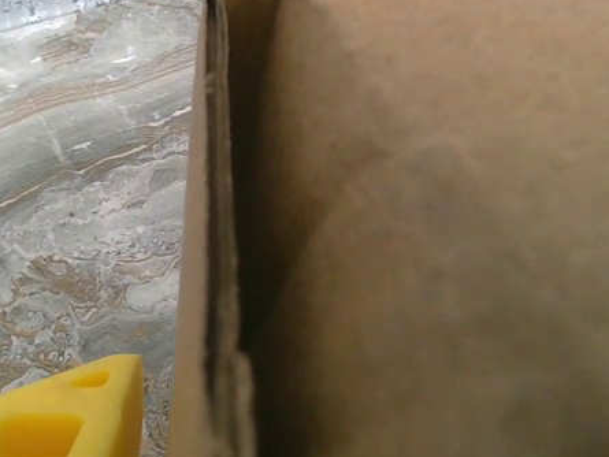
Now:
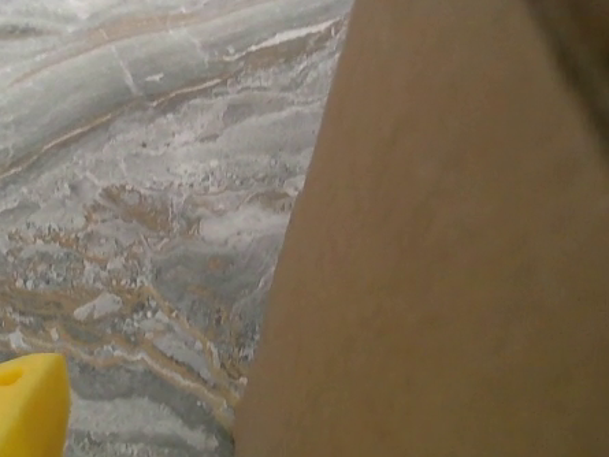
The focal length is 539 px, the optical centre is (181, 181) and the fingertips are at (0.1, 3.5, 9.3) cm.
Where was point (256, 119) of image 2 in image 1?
[181, 183]
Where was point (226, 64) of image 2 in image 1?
[152, 130]
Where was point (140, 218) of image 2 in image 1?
[67, 288]
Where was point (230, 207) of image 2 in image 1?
[156, 272]
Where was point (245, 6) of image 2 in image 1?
[170, 72]
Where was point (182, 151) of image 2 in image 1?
[109, 218]
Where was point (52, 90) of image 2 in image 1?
out of view
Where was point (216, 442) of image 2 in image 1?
out of view
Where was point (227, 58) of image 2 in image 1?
[153, 123]
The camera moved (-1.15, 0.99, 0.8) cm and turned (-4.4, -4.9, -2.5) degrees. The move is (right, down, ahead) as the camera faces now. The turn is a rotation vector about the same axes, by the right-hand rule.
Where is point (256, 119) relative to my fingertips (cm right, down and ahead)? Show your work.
Same point in image 1: (181, 183)
Lens distortion: small
Corrected for the turn = (181, 183) rotated by (4.4, 4.9, 2.5) degrees = (228, 142)
Shift in x = 228 - 256 = -28 px
Pixels from centre = 228 - 181 = 47 px
Depth = (focal length · move right - pixels from centre · move ahead) / shift = (539 · (-1.15) - 47 · 0.8) / (-28) = (-619.85 - 37.6) / (-28) = -657.45 / (-28) = 23.5 cm
Right of the camera = (x - centre x) · depth / focal length = (256 - 181) · 23.5 / 539 = 3.3 cm
Down from the camera = (y - centre y) · depth / focal length = (119 - 181) · 23.5 / 539 = -2.7 cm
From the fingertips = (right, down, depth) - fingertips = (3.3, -2.7, 23.5) - (0.1, 3.5, 9.3) = (3.2, -6.2, 14.2) cm
Between the fingers? no
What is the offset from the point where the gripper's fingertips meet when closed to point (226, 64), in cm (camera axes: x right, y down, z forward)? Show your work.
Same point in image 1: (152, 130)
Lens distortion: small
Corrected for the turn = (152, 130) rotated by (4.4, 4.9, 2.5) degrees = (201, 88)
Shift in x = 201 - 226 = -25 px
Pixels from centre = 201 - 181 = 20 px
Depth = (focal length · move right - pixels from centre · move ahead) / shift = (539 · (-1.15) - 20 · 0.8) / (-25) = (-619.85 - 16) / (-25) = -635.85 / (-25) = 25.4 cm
Right of the camera = (x - centre x) · depth / focal length = (226 - 181) · 25.4 / 539 = 2.1 cm
Down from the camera = (y - centre y) · depth / focal length = (64 - 181) · 25.4 / 539 = -5.5 cm
From the fingertips = (right, down, depth) - fingertips = (2.1, -5.5, 25.4) - (0.1, 3.5, 9.3) = (2.0, -9.0, 16.1) cm
Between the fingers? no
